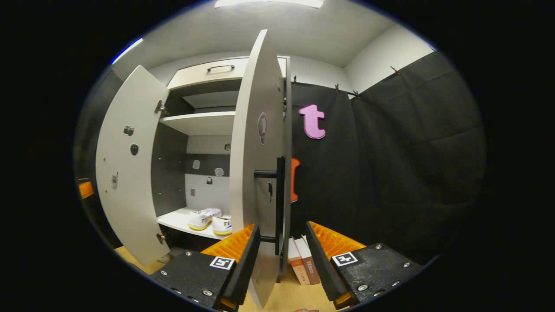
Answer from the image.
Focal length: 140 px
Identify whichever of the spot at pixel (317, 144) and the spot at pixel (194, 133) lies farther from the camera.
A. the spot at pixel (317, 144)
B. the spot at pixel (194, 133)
A
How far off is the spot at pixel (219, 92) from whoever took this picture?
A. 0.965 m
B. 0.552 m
B
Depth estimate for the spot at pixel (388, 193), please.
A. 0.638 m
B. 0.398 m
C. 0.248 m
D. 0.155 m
A
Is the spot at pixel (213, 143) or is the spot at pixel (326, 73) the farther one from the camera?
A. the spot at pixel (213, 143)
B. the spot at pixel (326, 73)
B
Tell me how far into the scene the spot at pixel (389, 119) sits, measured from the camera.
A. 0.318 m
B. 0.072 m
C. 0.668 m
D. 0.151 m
C
